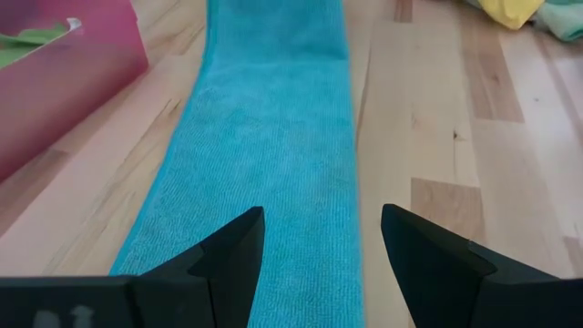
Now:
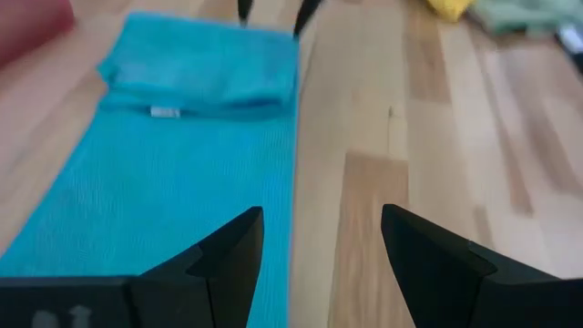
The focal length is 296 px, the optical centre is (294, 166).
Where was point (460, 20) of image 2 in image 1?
[524, 27]
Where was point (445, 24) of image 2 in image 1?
[507, 33]
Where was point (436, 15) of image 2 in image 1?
[496, 24]
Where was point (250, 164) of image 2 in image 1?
[316, 193]
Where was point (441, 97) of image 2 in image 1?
[510, 114]
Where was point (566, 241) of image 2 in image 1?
out of view
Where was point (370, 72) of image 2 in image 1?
[429, 92]
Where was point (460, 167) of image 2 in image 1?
[540, 190]
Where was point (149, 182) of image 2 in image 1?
[222, 213]
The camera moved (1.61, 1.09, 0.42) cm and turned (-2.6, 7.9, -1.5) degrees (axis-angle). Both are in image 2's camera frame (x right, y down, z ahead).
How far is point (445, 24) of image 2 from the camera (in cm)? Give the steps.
Match in image 1: (507, 33)
Lens distortion: small
Corrected for the turn = (507, 33) rotated by (2.6, -7.9, 1.5) degrees = (457, 33)
Disparity in x = 457 − 445 = 12 px
Pixels from centre = 457 − 294 = 163 px
Depth = (focal length × move right − pixels from centre × move ahead) / disparity = (296 × 1.61 − 163 × 0.42) / 12 = (476.56 − 68.46) / 12 = 408.1 / 12 = 34.0 cm
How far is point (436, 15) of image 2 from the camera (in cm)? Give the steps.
Match in image 1: (496, 24)
Lens distortion: small
Corrected for the turn = (496, 24) rotated by (2.6, -7.9, 1.5) degrees = (448, 24)
Disparity in x = 448 − 436 = 12 px
Pixels from centre = 448 − 294 = 154 px
Depth = (focal length × move right − pixels from centre × move ahead) / disparity = (296 × 1.61 − 154 × 0.42) / 12 = (476.56 − 64.68) / 12 = 411.88 / 12 = 34.3 cm
